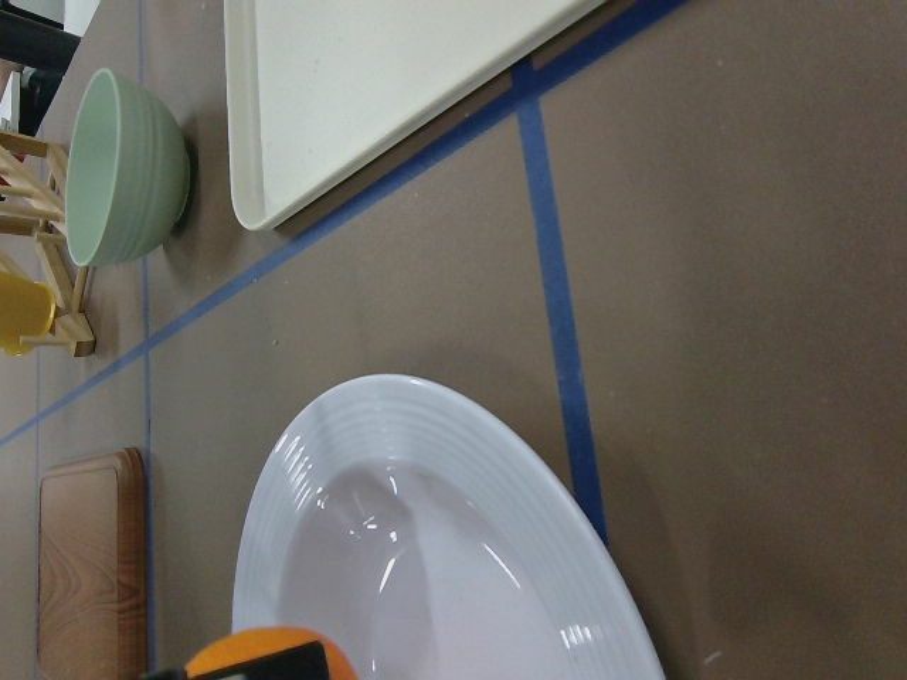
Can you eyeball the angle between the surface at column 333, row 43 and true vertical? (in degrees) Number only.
89
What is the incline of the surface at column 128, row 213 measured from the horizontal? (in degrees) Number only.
77
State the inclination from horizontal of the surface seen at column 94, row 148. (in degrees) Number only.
59
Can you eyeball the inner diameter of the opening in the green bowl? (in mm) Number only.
128
